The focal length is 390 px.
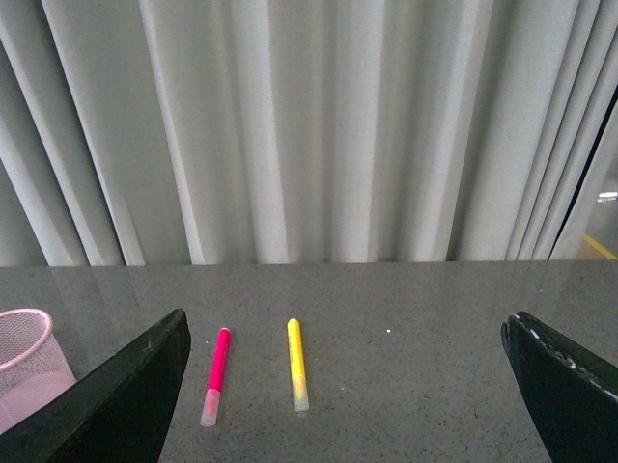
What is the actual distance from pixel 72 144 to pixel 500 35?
24.25 inches

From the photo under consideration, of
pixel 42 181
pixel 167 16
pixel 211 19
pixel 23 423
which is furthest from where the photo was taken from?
pixel 42 181

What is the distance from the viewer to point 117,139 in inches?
22.30

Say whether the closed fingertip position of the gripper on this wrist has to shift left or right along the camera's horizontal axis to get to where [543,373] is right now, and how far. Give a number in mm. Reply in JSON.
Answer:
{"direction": "right", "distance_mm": 43}

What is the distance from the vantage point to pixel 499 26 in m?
0.505

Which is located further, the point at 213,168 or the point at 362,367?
the point at 213,168

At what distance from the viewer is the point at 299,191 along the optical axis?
631 millimetres

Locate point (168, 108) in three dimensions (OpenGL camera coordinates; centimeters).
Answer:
(-19.2, 17.4, -52.0)

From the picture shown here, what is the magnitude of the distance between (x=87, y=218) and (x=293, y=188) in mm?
333

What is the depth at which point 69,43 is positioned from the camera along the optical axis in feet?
1.558

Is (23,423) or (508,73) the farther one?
(508,73)

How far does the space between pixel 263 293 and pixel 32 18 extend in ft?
1.529

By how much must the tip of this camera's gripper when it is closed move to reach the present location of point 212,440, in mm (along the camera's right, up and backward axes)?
(-104, -180, -278)

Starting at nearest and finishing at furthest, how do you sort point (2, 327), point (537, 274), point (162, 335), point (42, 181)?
point (162, 335) < point (2, 327) < point (42, 181) < point (537, 274)

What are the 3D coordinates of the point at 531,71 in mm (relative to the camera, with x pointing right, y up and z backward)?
(288, 213, -494)

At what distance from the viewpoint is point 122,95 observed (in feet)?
1.808

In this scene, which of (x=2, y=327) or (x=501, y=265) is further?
(x=501, y=265)

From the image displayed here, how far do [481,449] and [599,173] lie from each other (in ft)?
1.480

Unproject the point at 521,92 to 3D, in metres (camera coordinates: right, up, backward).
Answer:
(0.285, 0.194, -0.511)

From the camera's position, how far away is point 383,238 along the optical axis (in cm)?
68.3

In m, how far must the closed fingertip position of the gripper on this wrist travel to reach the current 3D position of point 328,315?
0.450

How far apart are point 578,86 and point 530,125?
0.236ft

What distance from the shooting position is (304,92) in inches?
22.22

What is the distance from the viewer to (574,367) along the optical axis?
0.246ft

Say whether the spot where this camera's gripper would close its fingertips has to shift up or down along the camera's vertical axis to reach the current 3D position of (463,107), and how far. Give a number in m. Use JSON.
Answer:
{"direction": "up", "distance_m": 0.198}

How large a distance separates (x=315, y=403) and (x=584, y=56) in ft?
1.764

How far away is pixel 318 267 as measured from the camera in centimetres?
65.4
